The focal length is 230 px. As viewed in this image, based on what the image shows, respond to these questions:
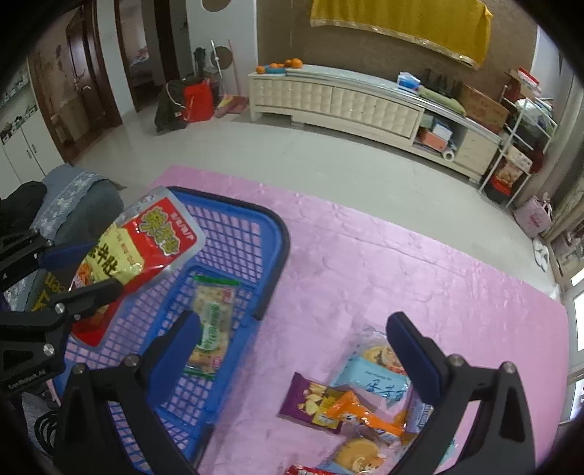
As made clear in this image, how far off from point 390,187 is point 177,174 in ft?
3.03

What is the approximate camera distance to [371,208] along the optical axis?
0.91 m

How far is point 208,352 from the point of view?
22.2 cm

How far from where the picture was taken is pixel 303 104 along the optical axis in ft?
3.70

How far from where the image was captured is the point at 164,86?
1.06 meters

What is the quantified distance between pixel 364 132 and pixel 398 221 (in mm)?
628

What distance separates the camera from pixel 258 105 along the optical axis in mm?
1214

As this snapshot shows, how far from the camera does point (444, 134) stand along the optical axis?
950mm

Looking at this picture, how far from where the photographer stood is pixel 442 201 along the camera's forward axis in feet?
3.15

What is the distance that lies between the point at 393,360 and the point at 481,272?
0.786 ft

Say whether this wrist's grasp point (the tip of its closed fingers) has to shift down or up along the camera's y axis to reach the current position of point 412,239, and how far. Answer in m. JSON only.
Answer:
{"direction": "up", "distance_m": 0.048}

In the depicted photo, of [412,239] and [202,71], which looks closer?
[412,239]

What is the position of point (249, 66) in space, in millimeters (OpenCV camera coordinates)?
(-326, -1310, 1212)

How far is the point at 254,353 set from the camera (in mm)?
234

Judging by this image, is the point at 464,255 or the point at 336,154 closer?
the point at 464,255

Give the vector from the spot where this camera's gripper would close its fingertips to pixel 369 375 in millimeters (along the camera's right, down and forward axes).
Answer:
(73, 90, 58)

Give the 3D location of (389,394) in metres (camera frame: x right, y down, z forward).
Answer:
(0.095, 0.146, 0.173)

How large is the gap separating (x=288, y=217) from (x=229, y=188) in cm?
12.3

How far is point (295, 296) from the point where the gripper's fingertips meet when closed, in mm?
143

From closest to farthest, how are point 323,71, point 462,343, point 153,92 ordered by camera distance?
point 462,343 < point 323,71 < point 153,92

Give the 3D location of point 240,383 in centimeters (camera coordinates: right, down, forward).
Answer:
(-6.1, 15.3, 21.3)

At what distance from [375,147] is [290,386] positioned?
4.294 feet

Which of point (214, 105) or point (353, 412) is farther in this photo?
point (214, 105)

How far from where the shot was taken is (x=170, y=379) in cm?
6.7

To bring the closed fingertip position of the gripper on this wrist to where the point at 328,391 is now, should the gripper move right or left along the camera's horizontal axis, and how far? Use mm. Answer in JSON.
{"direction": "right", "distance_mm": 35}

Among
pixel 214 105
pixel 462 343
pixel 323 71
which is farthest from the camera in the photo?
pixel 214 105

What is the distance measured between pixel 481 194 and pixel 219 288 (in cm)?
156.4
